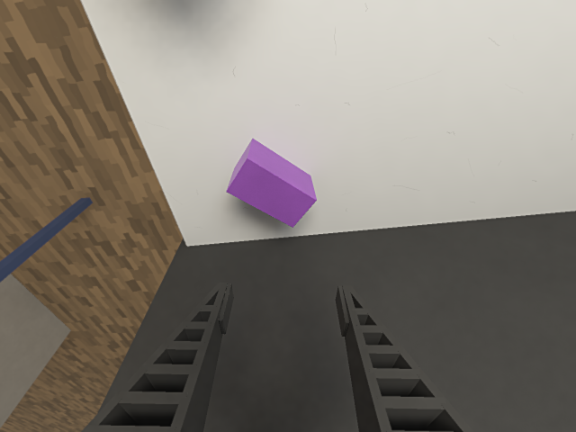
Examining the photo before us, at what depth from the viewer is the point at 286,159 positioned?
276 mm

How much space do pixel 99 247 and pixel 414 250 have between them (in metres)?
1.81

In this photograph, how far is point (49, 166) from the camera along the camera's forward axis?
1.22m

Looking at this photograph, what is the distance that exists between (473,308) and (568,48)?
0.823ft

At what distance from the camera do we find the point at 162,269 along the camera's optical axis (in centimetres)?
165.6

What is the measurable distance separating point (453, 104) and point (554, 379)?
0.793 ft

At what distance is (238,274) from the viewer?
29.1cm

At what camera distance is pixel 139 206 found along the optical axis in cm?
137.2

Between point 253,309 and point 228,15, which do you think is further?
point 253,309

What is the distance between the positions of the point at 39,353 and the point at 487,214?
2.66 meters

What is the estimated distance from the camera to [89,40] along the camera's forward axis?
37.21 inches

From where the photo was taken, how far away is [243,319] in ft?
0.80

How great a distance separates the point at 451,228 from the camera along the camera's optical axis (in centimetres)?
32.4

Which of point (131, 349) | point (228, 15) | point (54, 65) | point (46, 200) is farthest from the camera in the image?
point (46, 200)

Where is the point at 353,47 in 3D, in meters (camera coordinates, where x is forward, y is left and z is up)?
(0.218, -0.057, 0.149)

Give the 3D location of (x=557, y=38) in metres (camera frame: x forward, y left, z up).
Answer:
(0.220, -0.239, 0.157)

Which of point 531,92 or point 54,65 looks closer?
point 531,92
